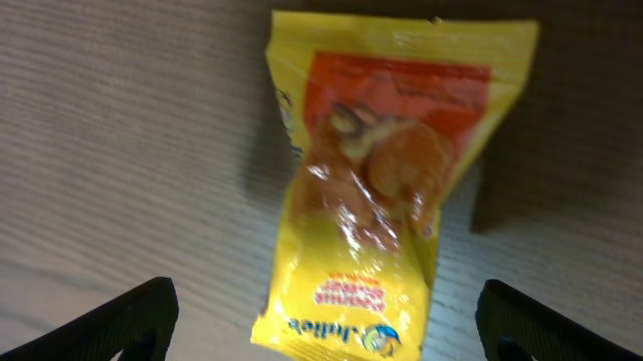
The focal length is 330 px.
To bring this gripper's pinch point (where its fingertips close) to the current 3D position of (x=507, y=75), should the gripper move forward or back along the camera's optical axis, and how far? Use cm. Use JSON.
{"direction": "back", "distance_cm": 1.8}

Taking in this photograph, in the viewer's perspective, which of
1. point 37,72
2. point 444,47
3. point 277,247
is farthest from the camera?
point 37,72

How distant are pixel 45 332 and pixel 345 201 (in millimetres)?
219

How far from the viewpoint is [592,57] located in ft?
0.285

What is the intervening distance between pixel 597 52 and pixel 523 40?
29mm

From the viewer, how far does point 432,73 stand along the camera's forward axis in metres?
0.080

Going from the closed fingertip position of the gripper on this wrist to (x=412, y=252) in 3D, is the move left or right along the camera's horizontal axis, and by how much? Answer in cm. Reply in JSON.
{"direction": "right", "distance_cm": 2.6}

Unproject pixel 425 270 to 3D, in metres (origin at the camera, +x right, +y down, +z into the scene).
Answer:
(0.031, 0.027, 0.100)

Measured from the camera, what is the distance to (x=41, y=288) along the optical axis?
0.180 metres

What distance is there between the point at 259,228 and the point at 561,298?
11.1 centimetres

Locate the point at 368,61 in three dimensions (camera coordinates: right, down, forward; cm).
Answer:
(1.1, -3.1, 8.3)

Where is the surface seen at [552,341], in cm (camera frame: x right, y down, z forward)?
(4.6, 3.3, 6.6)

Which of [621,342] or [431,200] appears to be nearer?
[431,200]

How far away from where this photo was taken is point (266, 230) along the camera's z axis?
13.0 centimetres

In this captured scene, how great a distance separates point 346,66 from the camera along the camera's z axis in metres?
0.084

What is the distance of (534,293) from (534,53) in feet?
0.259

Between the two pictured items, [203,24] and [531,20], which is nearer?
[531,20]

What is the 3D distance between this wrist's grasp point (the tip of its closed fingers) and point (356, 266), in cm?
1.4

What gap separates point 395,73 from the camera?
0.082 meters

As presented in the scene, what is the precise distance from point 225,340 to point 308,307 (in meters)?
0.075

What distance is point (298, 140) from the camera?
90mm

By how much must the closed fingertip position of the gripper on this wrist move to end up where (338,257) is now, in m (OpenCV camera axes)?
(0.005, -0.011, 0.001)

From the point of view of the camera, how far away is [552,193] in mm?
100

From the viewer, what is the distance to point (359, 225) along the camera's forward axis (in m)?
0.090

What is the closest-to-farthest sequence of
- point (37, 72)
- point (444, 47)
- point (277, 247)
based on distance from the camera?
1. point (444, 47)
2. point (277, 247)
3. point (37, 72)

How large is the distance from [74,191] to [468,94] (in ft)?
0.551
